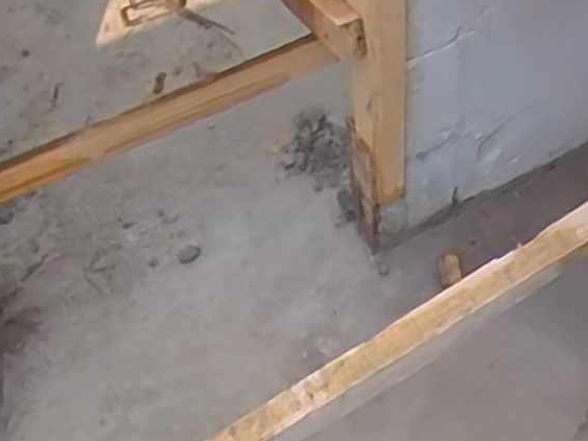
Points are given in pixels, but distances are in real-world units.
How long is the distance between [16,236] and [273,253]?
481mm

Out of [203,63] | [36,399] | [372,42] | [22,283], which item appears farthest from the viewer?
[203,63]

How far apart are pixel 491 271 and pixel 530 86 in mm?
510

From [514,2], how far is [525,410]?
0.589 metres

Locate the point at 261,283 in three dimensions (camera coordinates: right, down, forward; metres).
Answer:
(-0.056, 0.110, 1.328)

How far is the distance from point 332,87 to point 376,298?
46.4cm

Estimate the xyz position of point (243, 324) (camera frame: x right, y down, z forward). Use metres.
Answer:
(-0.083, 0.172, 1.265)

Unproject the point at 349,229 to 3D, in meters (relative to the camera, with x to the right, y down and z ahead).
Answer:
(0.102, 0.016, 1.395)

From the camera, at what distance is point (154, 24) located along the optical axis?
1771 mm

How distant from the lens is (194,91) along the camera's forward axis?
3.365 ft

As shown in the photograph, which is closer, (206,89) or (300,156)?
(206,89)

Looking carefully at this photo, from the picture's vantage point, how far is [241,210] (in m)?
1.413

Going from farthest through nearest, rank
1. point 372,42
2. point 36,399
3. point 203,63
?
point 203,63
point 36,399
point 372,42

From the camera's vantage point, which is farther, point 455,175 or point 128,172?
point 128,172

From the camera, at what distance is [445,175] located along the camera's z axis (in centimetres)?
125.7

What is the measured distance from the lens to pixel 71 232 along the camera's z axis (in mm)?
1422

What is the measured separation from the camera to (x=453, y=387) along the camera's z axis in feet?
3.746

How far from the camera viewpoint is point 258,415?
0.853 m

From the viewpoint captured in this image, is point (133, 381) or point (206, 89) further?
point (133, 381)

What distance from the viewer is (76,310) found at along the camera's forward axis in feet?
4.356

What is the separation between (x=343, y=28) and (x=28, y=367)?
76.5cm

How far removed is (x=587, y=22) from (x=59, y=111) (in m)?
1.077

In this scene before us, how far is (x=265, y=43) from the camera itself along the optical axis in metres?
1.800
